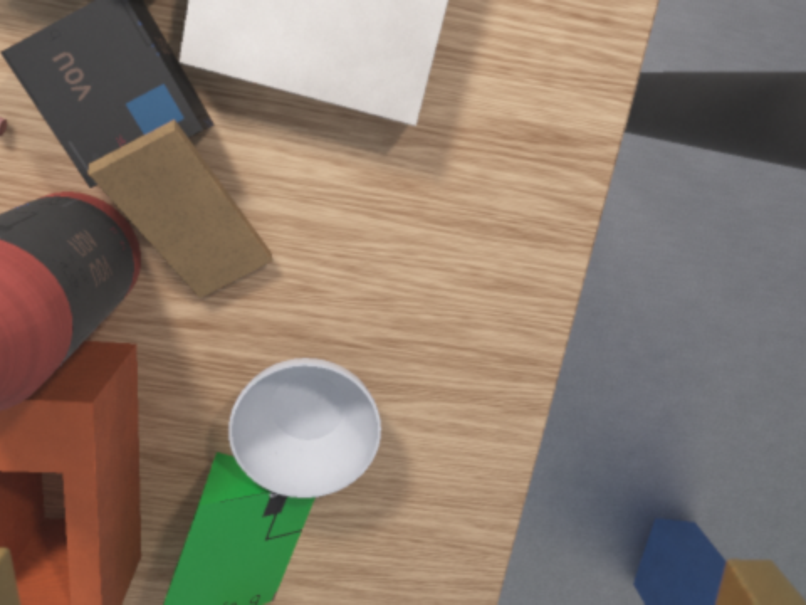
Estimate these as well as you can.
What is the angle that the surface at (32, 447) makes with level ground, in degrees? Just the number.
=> 0
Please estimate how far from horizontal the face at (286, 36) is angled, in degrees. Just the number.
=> 0
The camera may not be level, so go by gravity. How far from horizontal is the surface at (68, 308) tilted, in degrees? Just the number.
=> 90
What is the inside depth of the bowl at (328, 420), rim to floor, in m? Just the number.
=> 0.031
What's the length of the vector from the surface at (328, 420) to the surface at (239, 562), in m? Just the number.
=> 0.102
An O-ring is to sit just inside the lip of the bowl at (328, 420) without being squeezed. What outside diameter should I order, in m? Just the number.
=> 0.083
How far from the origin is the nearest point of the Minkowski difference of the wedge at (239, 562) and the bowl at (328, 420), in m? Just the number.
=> 0.006
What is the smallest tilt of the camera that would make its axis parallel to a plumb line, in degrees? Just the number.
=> 19
